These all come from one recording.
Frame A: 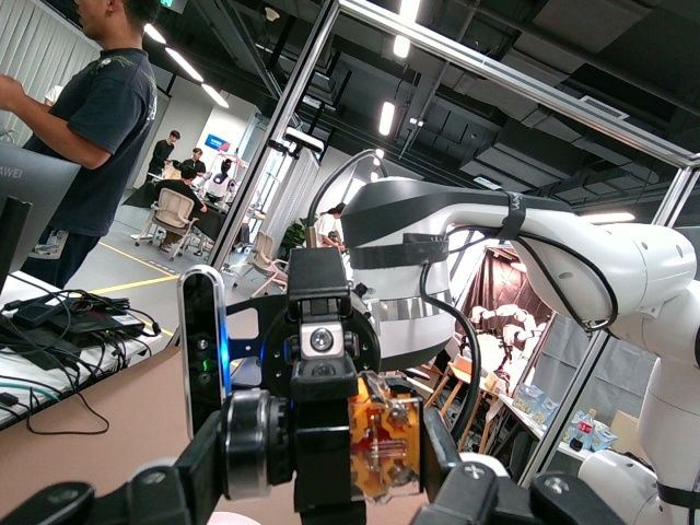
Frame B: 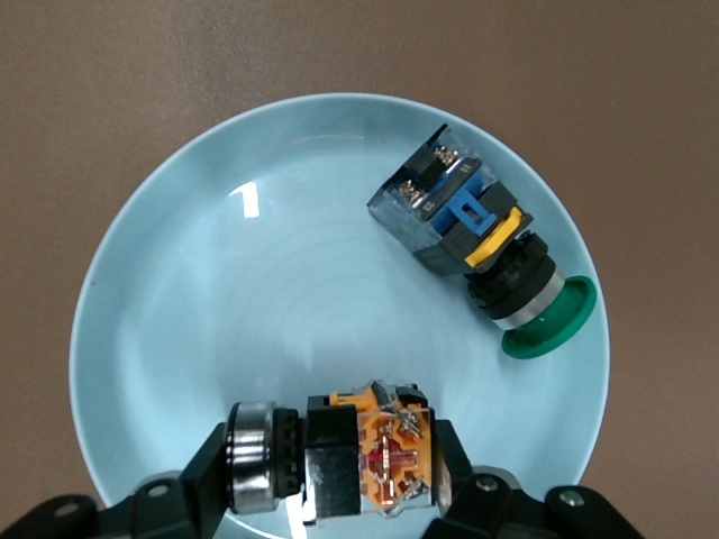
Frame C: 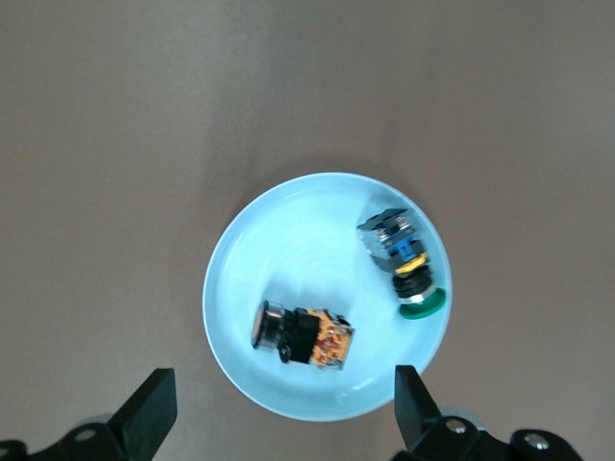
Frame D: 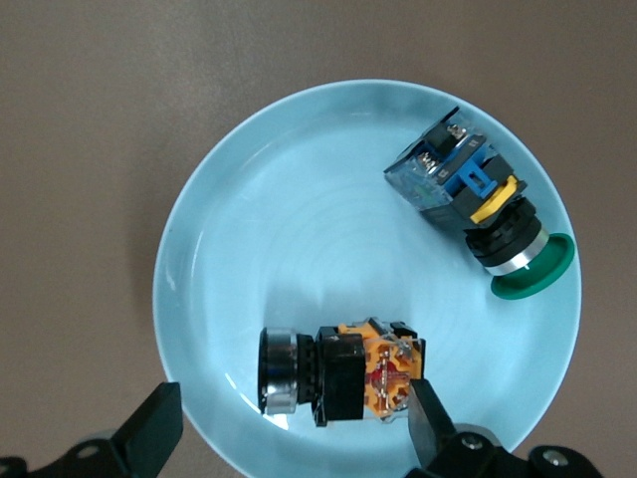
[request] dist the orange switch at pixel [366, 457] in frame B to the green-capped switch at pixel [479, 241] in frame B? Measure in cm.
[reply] 7.8 cm
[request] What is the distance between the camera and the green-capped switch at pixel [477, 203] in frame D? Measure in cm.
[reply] 15.0 cm
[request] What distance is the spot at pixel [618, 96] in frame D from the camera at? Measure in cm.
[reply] 18.9 cm
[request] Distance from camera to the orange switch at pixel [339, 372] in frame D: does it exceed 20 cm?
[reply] no
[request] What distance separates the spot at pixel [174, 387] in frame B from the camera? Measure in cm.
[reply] 15.7 cm
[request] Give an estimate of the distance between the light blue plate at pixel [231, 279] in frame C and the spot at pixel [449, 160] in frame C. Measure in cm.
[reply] 19.3 cm
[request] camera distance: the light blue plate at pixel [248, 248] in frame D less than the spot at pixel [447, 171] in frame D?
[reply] no
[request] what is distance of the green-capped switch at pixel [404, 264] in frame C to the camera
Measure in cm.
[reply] 26.0 cm
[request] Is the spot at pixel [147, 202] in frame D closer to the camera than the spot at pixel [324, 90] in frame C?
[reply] yes
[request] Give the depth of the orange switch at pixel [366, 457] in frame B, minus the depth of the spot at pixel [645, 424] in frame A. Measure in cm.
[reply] -44.0 cm
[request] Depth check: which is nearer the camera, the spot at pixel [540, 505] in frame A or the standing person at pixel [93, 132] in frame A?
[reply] the spot at pixel [540, 505] in frame A
